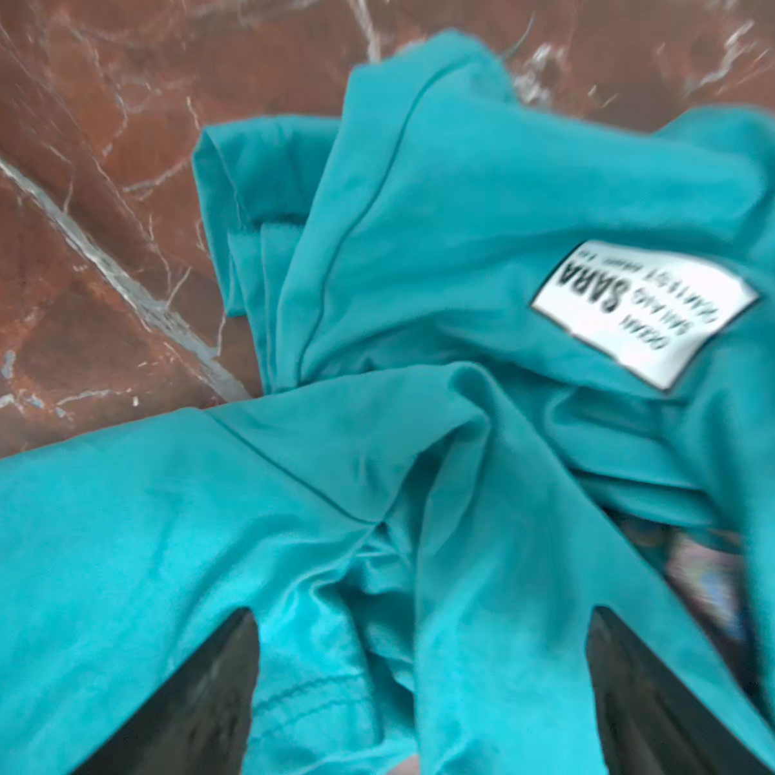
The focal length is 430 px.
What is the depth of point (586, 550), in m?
0.110
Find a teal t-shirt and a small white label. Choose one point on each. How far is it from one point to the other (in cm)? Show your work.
Teal t-shirt: at (386, 504), depth ≈ 12.0 cm
Small white label: at (644, 305), depth ≈ 11.5 cm
Difference across the image ≈ 8.5 cm
Depth difference = 12.0 - 11.5 = 0.5 cm
Distance = sqrt(difference across the image^2 + depth difference^2) = sqrt(8.5^2 + 0.5^2) = 8.5 cm
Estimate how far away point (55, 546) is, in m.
0.128
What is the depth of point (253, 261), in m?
0.131
